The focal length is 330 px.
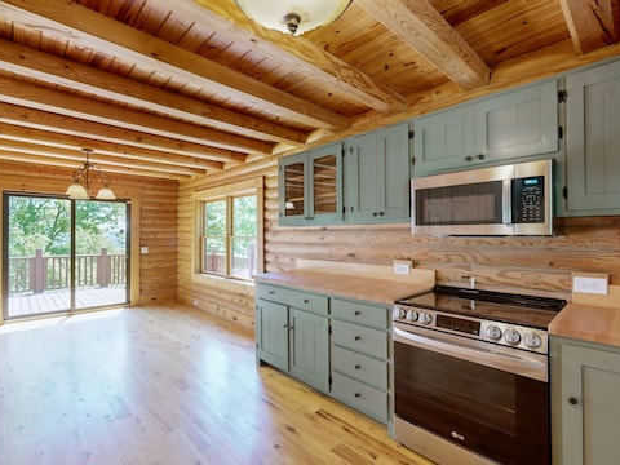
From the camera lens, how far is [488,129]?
7.24ft

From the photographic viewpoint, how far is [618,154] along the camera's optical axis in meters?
1.81

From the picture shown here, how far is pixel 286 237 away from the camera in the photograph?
420 cm

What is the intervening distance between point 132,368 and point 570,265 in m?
3.81

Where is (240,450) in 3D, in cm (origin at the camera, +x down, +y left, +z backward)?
(142, 46, -210)

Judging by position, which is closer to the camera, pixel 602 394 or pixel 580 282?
pixel 602 394

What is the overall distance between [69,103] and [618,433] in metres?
4.02

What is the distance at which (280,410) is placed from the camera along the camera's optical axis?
8.49 feet

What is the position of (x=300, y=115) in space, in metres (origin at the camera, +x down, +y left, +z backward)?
(-1.05, 0.10, -2.94)

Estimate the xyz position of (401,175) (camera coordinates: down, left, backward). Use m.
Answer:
(-0.45, -0.70, -2.63)

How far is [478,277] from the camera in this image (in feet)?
8.49

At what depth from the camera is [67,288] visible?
5.85m

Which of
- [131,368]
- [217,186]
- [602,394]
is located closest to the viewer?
[602,394]

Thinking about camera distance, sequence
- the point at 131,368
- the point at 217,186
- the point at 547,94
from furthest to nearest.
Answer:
the point at 217,186
the point at 131,368
the point at 547,94

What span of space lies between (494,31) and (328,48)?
3.29 ft

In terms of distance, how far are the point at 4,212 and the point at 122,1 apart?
4786mm

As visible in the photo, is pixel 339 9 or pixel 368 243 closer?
pixel 339 9

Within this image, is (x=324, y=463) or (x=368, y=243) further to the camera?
(x=368, y=243)

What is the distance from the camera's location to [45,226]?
528cm

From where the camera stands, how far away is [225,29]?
5.50 ft

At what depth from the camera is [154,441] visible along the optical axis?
2.15m

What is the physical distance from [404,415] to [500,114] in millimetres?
2013

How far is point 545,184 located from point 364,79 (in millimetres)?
1350
